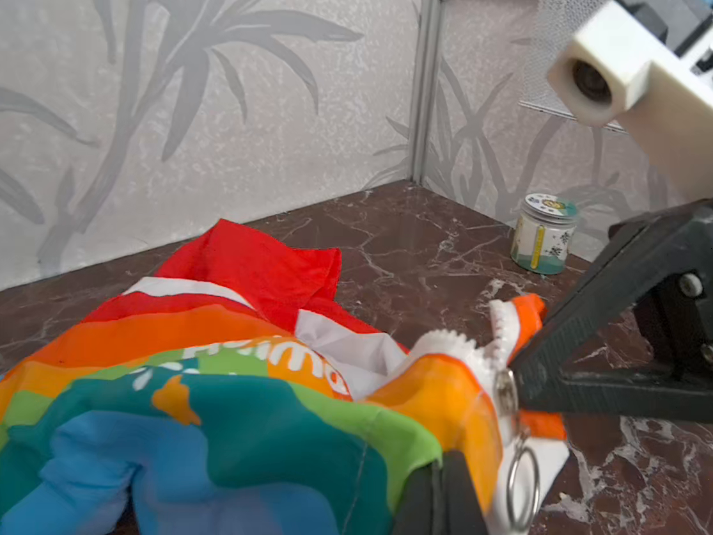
Does point (x=635, y=448) fall at a range of less than 0.27 meters from the camera? (yes/no)
No.
Does point (x=517, y=351) fall at a range of less than 0.19 meters from the camera? (yes/no)
Yes.
Does point (x=493, y=183) fall at a range of less than 0.6 meters from the camera? (yes/no)
No.
Does point (x=230, y=315) fall at a range of less than 0.2 meters from the camera? (yes/no)
No.
Does point (x=378, y=147) fall at a range of less than 1 meter from the camera? (yes/no)
Yes.
